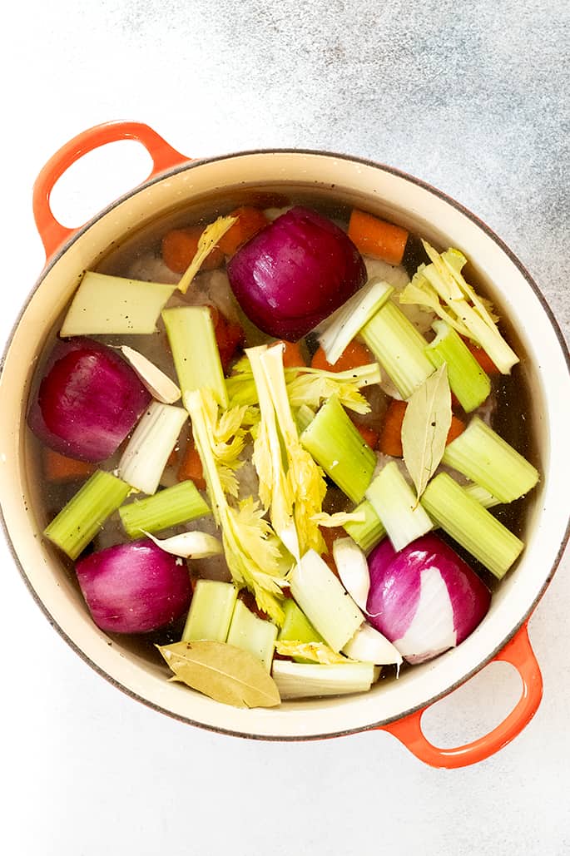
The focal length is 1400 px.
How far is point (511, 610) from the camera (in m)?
0.671
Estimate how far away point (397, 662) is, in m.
0.687
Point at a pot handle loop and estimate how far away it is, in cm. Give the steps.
Position in the image: (498, 734)
Edges: (419, 759), (539, 670)
Span in the image = √((539 - 419)² + (759 - 670)²) = 149 px
Real span ≈ 7.0 cm
Distance from the camera = focal length × real span / span in the image = 1400 × 7.0 / 149 = 65.8 cm
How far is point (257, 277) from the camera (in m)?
0.679
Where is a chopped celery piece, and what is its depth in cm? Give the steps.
Position in the image: (240, 520)
Edges: (190, 393), (278, 622)
Span in the image = √((278 - 190)² + (622 - 393)²) = 245 px
Real span ≈ 12.1 cm
Distance from the camera = focal length × real span / span in the image = 1400 × 12.1 / 245 = 69.1 cm
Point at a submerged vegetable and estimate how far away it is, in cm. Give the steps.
Position in the image: (296, 273)
Edges: (241, 307), (349, 239)
Span in the image = √((349 - 241)² + (307 - 239)²) = 128 px
Real span ≈ 6.2 cm
Distance from the camera = focal length × real span / span in the image = 1400 × 6.2 / 128 = 67.8 cm
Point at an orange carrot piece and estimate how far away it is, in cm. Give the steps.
Position in the image: (395, 429)
Edges: (382, 431), (463, 425)
Span in the image = √((463 - 382)² + (431 - 425)²) = 81 px
Real span ≈ 4.1 cm
Distance from the camera = focal length × real span / span in the image = 1400 × 4.1 / 81 = 70.9 cm
